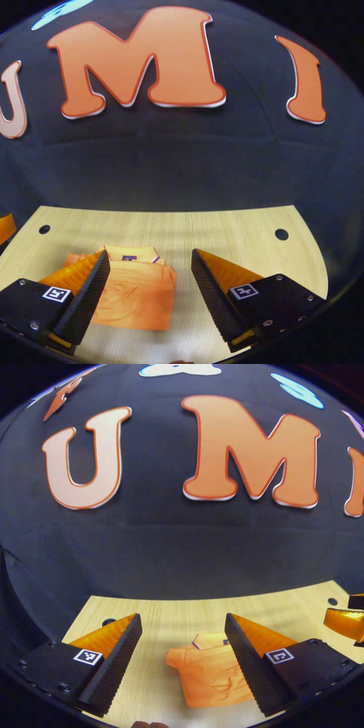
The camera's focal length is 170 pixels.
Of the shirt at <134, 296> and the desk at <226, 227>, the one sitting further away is the desk.
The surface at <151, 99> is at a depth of 285 mm.
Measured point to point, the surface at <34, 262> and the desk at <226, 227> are 612 mm apart.
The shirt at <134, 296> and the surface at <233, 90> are 523 mm apart.
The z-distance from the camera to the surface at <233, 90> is 269 mm.
